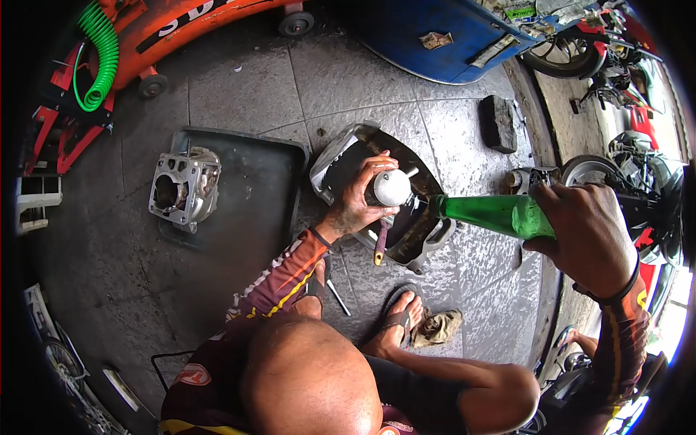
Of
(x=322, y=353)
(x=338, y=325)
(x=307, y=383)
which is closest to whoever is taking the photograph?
(x=307, y=383)

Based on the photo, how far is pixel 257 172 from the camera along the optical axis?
458 millimetres

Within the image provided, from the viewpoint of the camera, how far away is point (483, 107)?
561 mm

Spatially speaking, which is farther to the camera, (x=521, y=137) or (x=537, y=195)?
(x=521, y=137)

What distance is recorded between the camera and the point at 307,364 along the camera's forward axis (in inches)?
4.28

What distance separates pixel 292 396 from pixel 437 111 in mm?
650

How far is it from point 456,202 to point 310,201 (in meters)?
0.333

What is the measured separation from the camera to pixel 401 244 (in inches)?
20.59

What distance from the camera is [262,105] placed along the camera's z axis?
1.476 ft

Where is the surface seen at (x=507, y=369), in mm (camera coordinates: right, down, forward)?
(224, 231, 220)

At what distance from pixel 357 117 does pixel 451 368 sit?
558mm

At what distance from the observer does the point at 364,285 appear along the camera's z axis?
53.4 cm

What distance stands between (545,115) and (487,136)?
1.936ft

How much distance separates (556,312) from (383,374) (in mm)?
1239

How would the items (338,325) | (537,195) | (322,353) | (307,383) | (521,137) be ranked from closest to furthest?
(307,383) → (322,353) → (537,195) → (338,325) → (521,137)

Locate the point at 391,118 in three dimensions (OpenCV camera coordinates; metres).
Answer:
(0.083, -0.245, 0.519)

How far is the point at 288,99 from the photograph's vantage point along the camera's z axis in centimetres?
46.4

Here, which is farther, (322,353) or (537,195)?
(537,195)

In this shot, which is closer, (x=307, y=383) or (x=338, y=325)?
(x=307, y=383)

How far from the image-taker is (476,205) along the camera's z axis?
0.232 m

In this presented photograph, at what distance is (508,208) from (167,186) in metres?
0.570

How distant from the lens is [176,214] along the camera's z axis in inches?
12.03

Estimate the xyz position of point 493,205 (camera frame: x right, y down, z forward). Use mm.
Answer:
(145, -12, 210)
